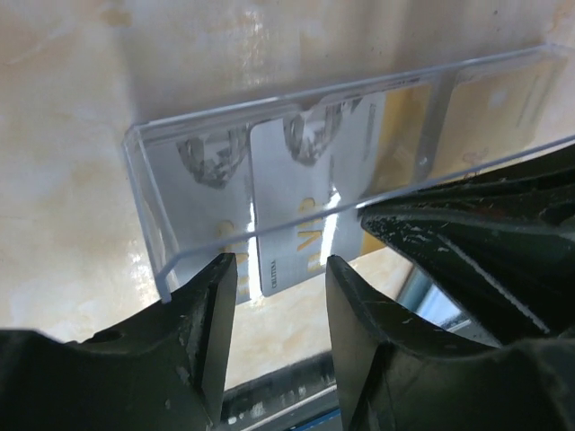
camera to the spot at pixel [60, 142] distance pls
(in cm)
11.1 cm
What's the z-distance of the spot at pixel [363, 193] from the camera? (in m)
0.167 m
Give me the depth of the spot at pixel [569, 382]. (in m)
0.031 m
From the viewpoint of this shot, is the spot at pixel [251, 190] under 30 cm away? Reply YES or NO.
YES
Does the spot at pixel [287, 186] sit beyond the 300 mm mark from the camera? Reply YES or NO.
NO
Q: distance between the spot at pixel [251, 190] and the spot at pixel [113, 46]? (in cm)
6.2 cm
